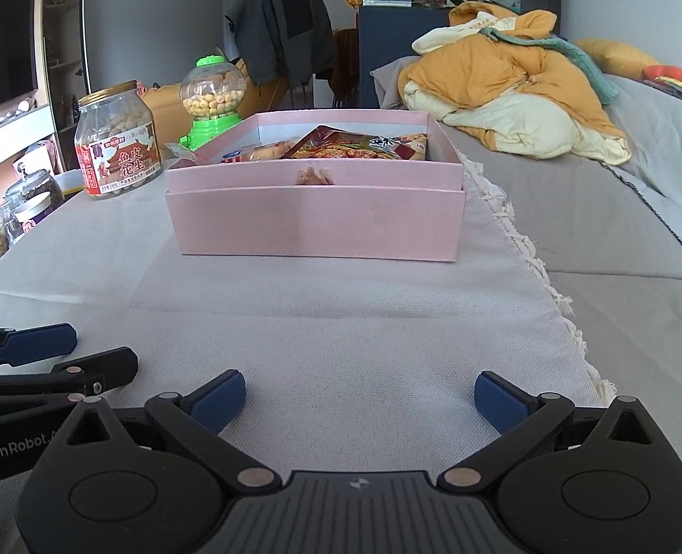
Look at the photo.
### Compute the depth of point (440, 31) in camera coordinates. Measure in mm.
roughly 992 mm

### Distance between point (185, 329) and point (231, 213) please
Measure in mm.
roughly 82 mm

### From where this photo was taken, how far away is point (460, 64), in mm?
roughly 831 mm

### Point (497, 351): how much farther than point (294, 523), in mm?
roughly 121 mm

### Range to point (97, 202), in mm?
roughly 371 mm

### Find which of point (231, 213) and point (185, 329) lies farther from the camera.
point (231, 213)

### Distance between point (497, 351) and point (97, 202) please
Measure in mm.
roughly 470 mm

